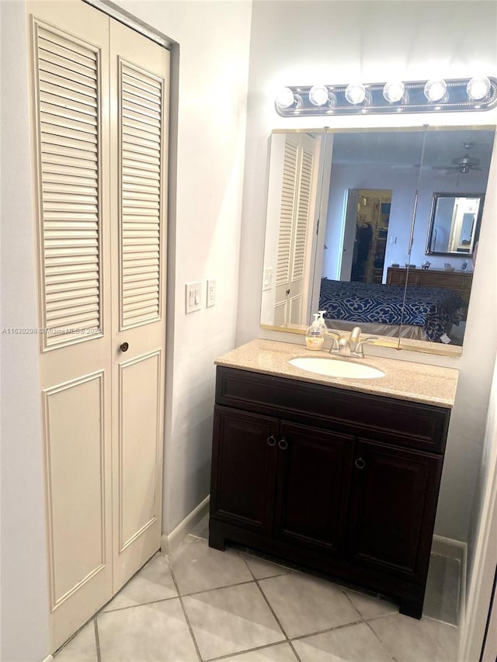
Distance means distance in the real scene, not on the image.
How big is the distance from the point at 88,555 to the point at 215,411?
71cm

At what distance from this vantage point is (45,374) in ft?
4.73

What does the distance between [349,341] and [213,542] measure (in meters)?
1.08

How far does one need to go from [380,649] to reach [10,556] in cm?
129

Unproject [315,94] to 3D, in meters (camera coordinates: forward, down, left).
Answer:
(2.17, -1.02, -0.29)

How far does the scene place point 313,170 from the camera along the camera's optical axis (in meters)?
2.27

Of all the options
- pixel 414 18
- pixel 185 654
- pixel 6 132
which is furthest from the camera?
pixel 414 18

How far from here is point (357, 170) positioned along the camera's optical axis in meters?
2.20

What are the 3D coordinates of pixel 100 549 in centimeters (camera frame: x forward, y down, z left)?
(179, 78, 53)

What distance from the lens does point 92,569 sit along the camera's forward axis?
1.76 metres

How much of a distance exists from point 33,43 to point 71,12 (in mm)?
173

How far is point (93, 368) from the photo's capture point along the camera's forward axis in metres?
1.63

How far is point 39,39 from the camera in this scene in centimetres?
128

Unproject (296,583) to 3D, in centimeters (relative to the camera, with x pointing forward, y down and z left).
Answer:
(207, 104, -20)

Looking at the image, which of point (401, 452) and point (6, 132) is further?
point (401, 452)

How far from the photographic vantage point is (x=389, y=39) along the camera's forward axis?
207 centimetres

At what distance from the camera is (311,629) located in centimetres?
183

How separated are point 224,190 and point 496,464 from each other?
5.02 ft

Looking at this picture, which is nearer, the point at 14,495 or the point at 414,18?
the point at 14,495

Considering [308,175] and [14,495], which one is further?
[308,175]

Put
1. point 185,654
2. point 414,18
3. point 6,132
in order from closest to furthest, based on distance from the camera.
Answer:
point 6,132, point 185,654, point 414,18

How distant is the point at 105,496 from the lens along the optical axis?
1772 mm

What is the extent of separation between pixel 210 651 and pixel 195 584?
0.32 meters
